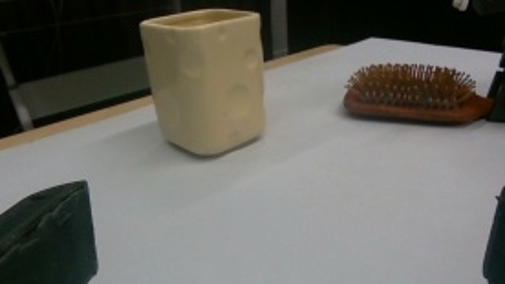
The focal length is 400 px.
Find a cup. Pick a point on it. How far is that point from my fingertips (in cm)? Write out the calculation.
Where the fingertips would meet: at (286, 210), depth ≈ 11.4 cm
Cup: at (202, 43), depth ≈ 29.9 cm
Ahead = object depth - fingertip depth = 29.9 - 11.4 = 18.5 cm
Right of the fingertips ≈ -4.8 cm
Down from the fingertips ≈ -11.3 cm
Distance = √(ahead² + right² + down²) = √(18.5² + (-4.8)² + (-11.3)²) = 22.2 cm
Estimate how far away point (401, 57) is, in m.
0.600
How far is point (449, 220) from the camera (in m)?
0.255
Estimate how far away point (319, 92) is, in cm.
49.2
